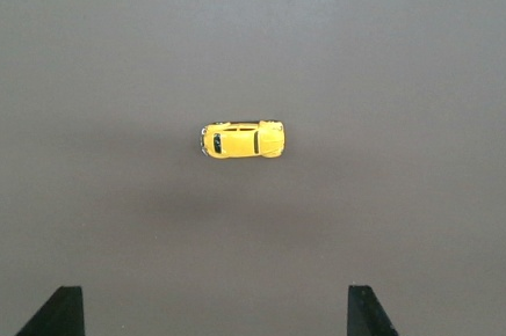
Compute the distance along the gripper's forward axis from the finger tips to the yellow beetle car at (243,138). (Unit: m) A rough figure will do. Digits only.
0.41

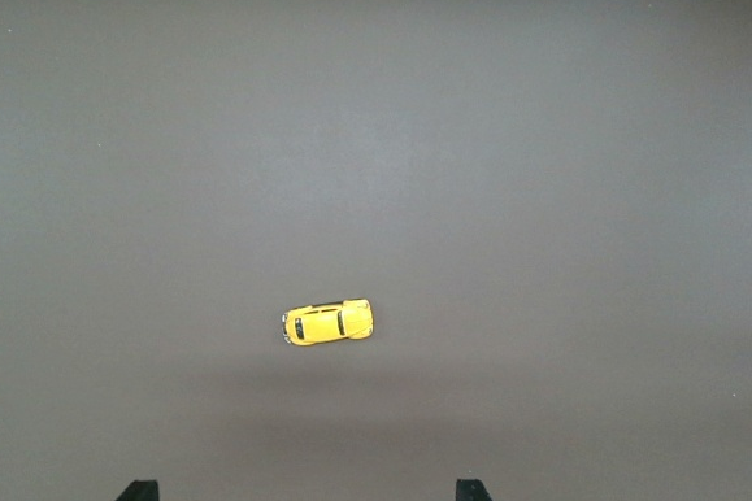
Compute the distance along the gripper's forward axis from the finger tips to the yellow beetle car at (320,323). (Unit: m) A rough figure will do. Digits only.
0.43

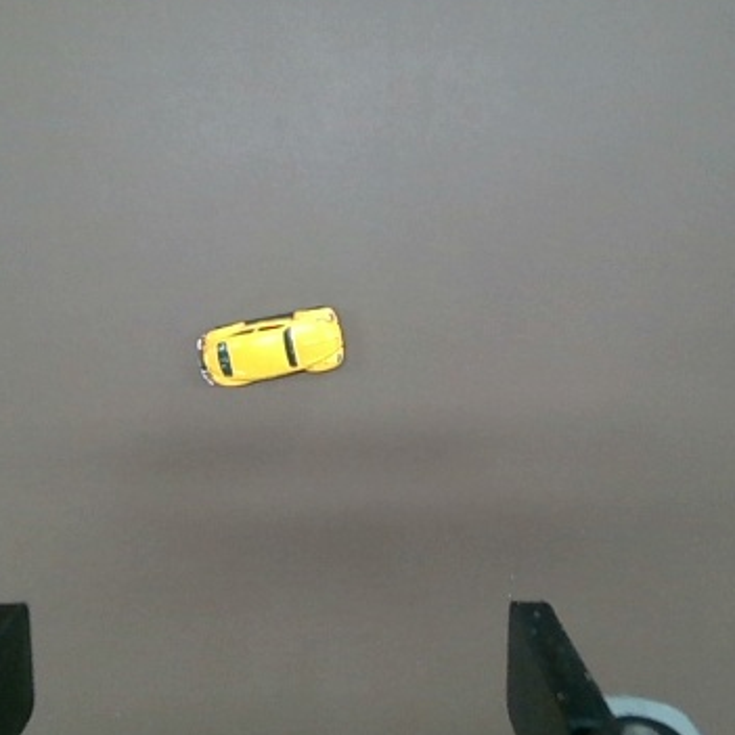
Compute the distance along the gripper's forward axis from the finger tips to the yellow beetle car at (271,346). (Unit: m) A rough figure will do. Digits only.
0.43

